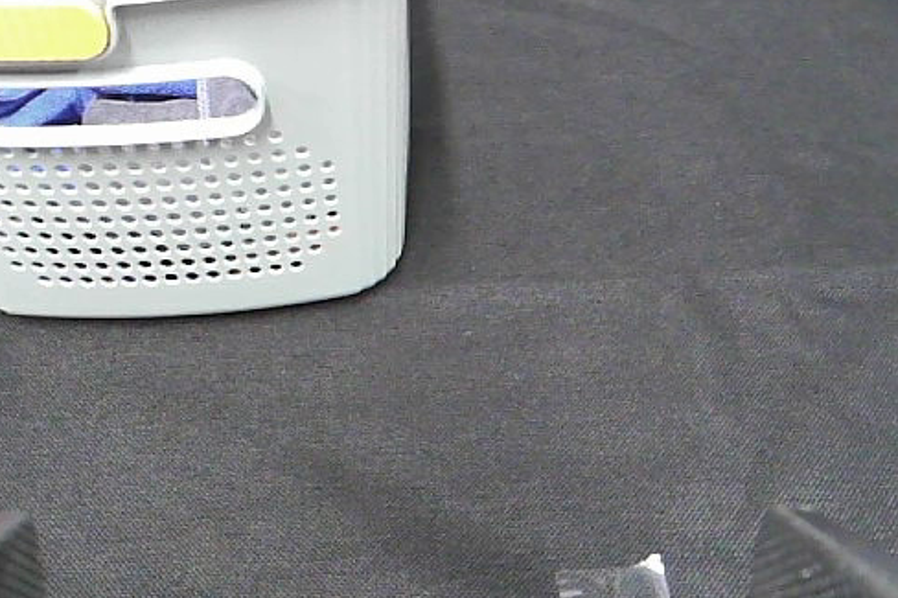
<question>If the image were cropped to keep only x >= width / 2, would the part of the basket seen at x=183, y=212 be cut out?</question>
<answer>yes</answer>
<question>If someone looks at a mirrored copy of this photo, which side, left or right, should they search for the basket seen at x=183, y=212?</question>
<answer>right</answer>
